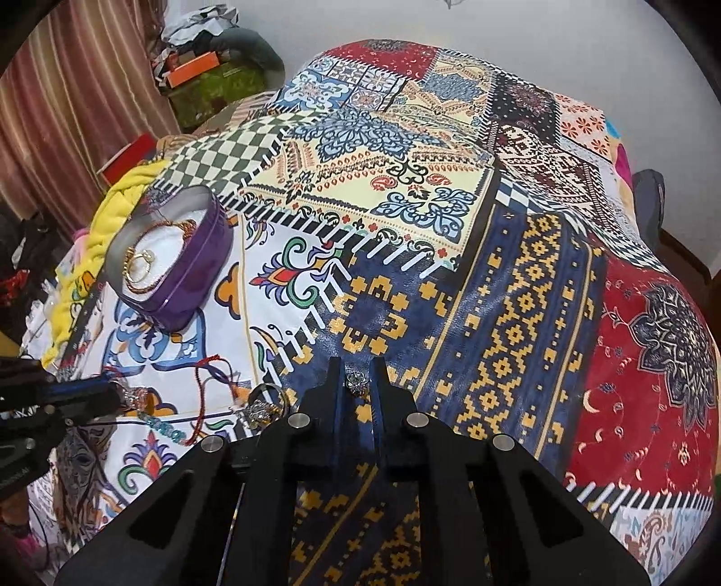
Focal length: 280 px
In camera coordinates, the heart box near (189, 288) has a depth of 14.4 cm.
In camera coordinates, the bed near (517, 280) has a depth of 12.9 cm.
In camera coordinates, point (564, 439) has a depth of 9.2 cm.
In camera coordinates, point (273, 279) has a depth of 16.1 cm.
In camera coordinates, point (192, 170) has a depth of 22.3 cm.
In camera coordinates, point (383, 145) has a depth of 18.2 cm.
